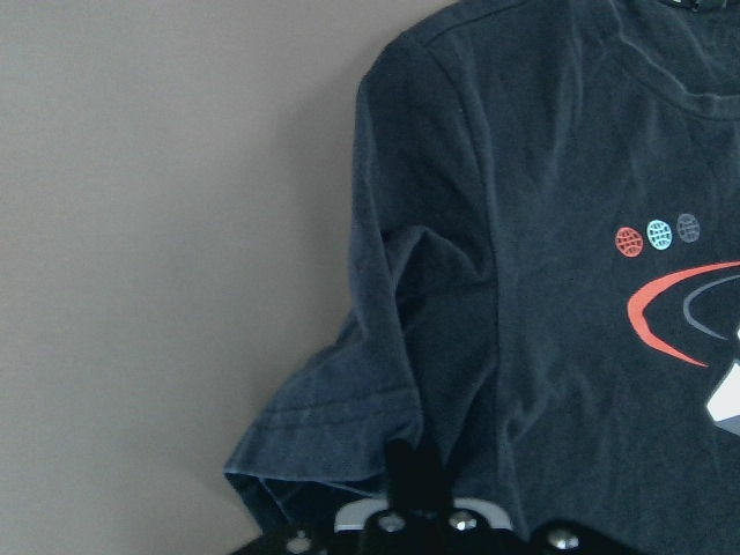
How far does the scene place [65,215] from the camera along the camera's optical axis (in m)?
0.220

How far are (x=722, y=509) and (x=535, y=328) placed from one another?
0.155 m

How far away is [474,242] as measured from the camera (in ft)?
0.838

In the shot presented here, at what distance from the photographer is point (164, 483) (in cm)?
20.2

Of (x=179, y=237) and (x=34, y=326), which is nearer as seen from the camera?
(x=34, y=326)

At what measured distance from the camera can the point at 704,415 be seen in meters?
0.301

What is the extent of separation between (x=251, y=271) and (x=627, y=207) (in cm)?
20.9

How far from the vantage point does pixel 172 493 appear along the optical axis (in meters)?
0.202

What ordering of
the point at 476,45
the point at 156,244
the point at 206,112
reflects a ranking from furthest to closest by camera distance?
1. the point at 476,45
2. the point at 206,112
3. the point at 156,244

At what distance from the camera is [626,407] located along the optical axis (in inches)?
11.22

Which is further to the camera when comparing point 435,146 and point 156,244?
point 435,146

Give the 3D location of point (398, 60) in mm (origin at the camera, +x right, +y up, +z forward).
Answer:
(14, 108, 265)

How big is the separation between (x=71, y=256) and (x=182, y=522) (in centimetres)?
11.3

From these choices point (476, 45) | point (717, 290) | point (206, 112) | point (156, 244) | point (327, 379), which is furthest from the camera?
point (717, 290)

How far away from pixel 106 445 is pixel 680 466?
0.285 metres

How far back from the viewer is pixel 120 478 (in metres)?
0.199

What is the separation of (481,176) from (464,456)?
12.9 centimetres

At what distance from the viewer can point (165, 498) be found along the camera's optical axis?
0.200 meters

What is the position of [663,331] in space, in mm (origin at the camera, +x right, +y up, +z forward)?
(163, -29, 300)

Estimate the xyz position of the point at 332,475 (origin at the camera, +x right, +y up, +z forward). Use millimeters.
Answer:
(-12, -63, 174)

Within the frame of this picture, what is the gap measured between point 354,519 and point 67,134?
0.665 ft

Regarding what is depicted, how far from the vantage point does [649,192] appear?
0.307 meters

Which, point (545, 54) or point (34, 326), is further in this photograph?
point (545, 54)
